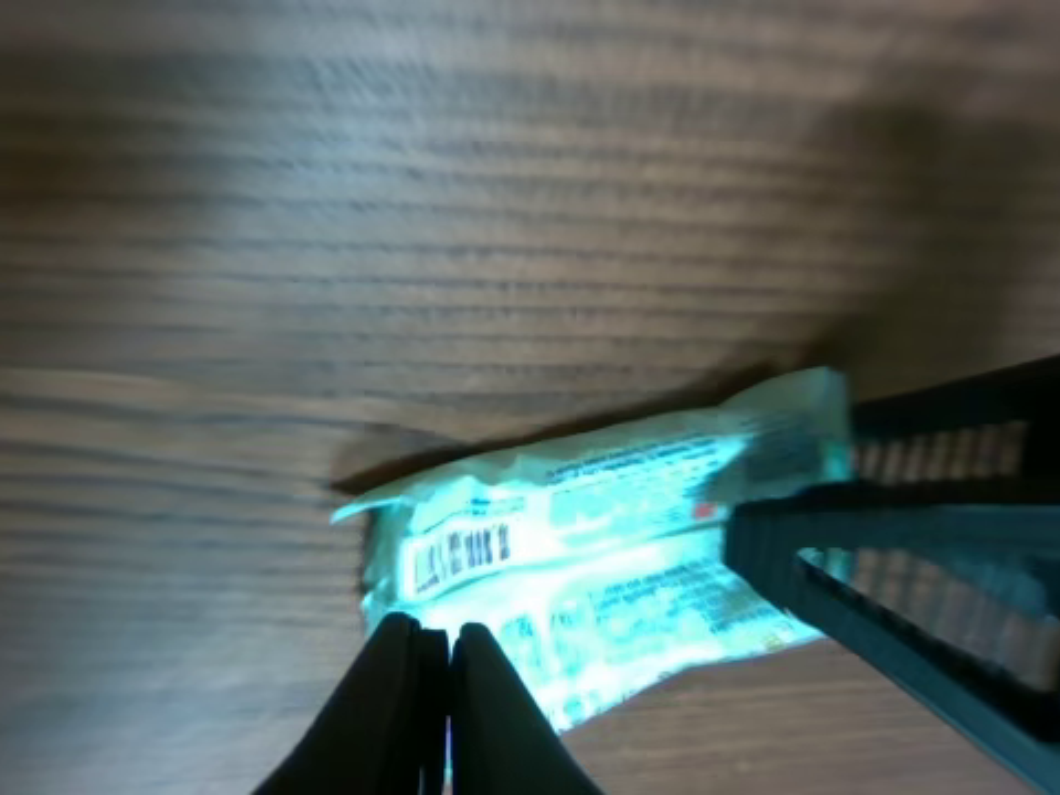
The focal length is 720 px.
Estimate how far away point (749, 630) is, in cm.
17.3
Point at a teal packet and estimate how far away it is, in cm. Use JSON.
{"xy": [550, 539], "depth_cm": 16.2}
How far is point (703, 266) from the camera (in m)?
0.175
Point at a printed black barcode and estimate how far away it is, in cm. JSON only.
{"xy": [458, 553], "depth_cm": 15.7}
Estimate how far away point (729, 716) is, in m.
0.229
